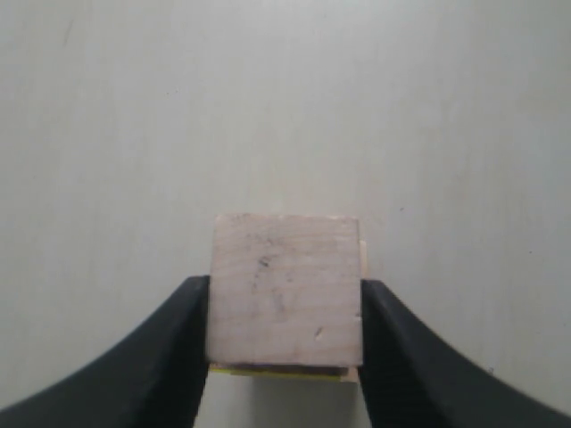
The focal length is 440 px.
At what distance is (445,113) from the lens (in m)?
0.377

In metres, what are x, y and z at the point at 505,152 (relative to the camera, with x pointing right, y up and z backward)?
(0.181, 0.034, -0.362)

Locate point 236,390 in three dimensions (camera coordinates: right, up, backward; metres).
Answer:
(-0.035, -0.145, -0.327)

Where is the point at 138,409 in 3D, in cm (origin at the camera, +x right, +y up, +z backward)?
(-2.0, -3.0, -6.2)

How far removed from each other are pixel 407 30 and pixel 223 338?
368mm

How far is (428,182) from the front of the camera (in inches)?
14.19

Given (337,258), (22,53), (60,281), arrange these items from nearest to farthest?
(337,258) < (60,281) < (22,53)

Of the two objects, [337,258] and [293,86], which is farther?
[293,86]

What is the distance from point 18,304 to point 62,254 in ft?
0.168

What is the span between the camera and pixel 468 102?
1.240 feet

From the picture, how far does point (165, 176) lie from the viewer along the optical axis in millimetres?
385

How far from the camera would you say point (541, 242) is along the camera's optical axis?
0.338 meters

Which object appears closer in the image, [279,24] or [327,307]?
[327,307]

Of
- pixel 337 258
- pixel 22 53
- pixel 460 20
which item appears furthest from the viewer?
pixel 22 53

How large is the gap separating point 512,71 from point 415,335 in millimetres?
366

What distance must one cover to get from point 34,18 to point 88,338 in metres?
0.327

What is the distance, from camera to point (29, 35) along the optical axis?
44.6 cm

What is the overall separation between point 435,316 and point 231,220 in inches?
9.96

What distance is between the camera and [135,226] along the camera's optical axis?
0.374m

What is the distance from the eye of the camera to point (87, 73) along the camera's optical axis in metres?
0.425

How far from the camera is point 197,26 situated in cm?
42.9

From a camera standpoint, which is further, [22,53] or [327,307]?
[22,53]

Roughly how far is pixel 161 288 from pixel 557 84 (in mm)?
371
